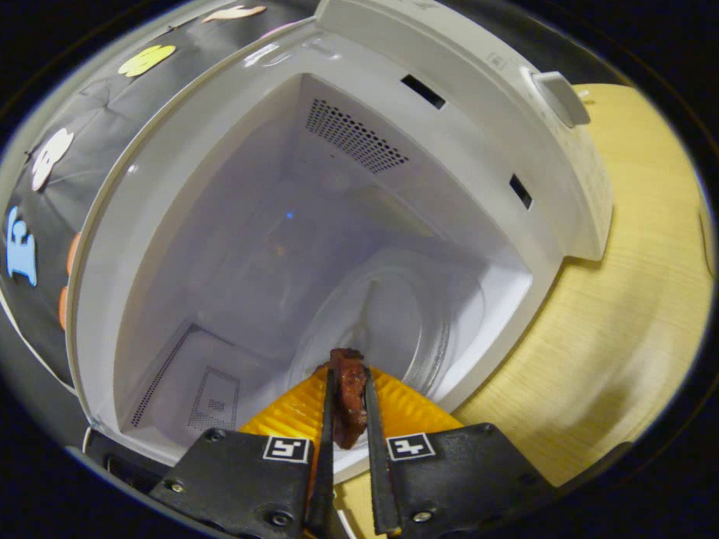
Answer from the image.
Q: I'm wondering how far the spot at [242, 255] is from the spot at [277, 273]. Give it in cm.
A: 5.8 centimetres
Q: Depth to the spot at [291, 243], please. Give it in cm.
A: 33.1 centimetres
Q: Please determine whether the spot at [327, 436] is closer to the camera than the spot at [277, 273].
A: yes
Q: So how far away from us is the spot at [199, 297] in this picture? Give it in cm.
A: 28.6 centimetres
Q: Estimate depth: the spot at [377, 374]. Give it in cm.
A: 12.8 centimetres
Q: What's the distance from my viewpoint to the spot at [242, 255]? Give it in cm.
A: 30.9 centimetres
Q: how far away is the spot at [287, 321] from the camera in this shot
Give it in cm.
A: 33.9 centimetres
Q: How far is the spot at [291, 243] away from the spot at [377, 374]? Give it in cm.
A: 25.3 centimetres
